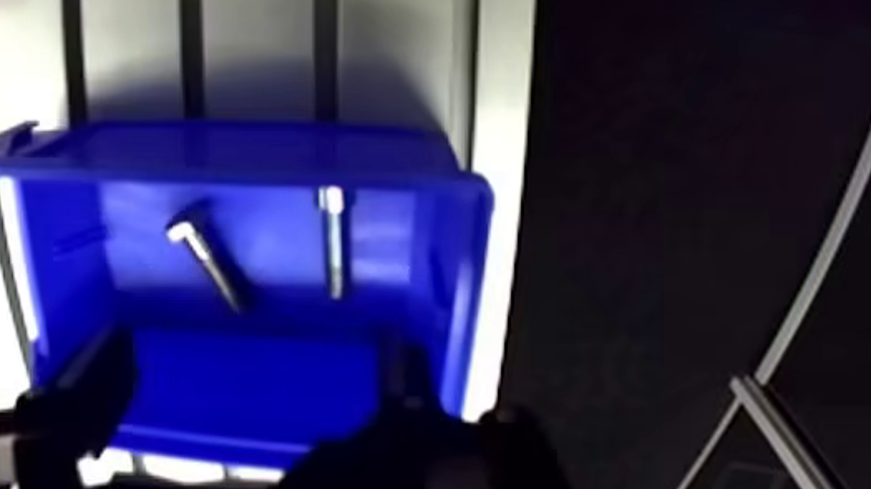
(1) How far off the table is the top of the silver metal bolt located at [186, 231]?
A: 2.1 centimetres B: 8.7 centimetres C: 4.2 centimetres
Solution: A: 2.1 centimetres
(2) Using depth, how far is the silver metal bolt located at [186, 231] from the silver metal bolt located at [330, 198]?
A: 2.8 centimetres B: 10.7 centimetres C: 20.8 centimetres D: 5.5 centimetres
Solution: D: 5.5 centimetres
